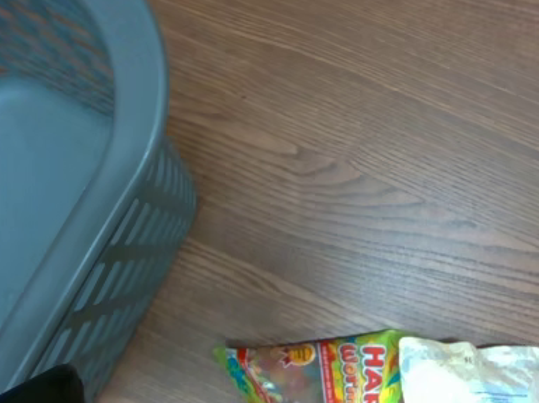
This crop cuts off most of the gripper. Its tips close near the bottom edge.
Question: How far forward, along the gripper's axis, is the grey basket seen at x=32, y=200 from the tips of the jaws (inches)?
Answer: around 13.0 in

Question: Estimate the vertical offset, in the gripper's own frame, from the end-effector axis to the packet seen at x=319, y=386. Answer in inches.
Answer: 8.5 in down

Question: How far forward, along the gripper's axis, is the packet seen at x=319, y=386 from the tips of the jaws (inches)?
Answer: around 8.7 in

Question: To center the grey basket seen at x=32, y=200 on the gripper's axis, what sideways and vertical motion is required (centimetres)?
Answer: 27.5 cm left / 9.0 cm down

